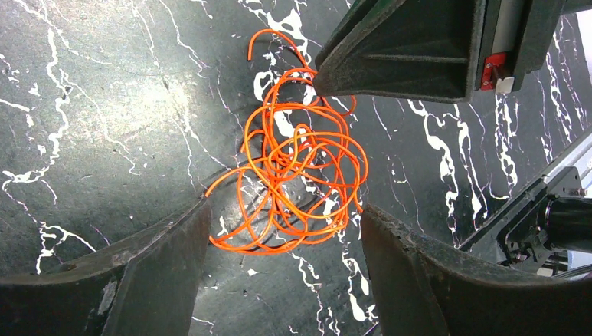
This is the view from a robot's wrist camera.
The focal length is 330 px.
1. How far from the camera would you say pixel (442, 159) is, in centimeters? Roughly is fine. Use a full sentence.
From the lens, pixel (442, 159) is about 32 cm away.
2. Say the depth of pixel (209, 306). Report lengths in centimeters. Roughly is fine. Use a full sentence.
Relative to the camera, pixel (209, 306) sits at a depth of 20 cm.
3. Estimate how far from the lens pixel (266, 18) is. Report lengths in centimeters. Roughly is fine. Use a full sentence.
Pixel (266, 18) is at a depth of 23 cm.
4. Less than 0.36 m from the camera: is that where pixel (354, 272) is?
Yes
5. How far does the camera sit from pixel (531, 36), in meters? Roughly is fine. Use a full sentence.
From the lens, pixel (531, 36) is about 0.13 m away.
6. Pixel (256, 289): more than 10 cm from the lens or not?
Yes
